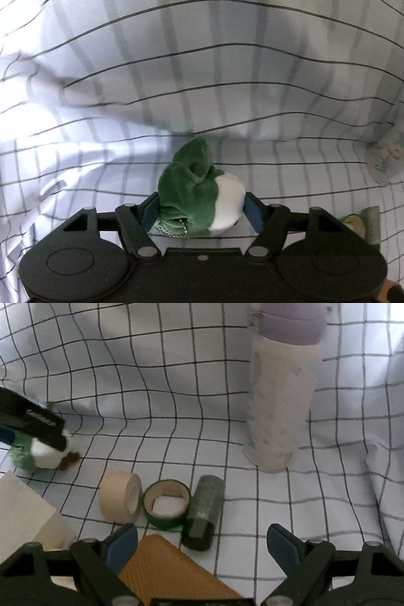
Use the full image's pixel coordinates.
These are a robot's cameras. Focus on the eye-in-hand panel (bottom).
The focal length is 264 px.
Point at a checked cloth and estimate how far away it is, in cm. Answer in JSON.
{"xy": [162, 372], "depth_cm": 28.6}
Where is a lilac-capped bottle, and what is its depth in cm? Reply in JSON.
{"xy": [282, 380], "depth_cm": 20.0}
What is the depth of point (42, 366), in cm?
28.1
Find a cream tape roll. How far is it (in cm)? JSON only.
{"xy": [122, 495], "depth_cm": 21.9}
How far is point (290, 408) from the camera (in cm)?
22.3
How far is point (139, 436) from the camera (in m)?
0.32
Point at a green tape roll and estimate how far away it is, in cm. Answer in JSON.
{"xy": [168, 506], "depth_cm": 25.3}
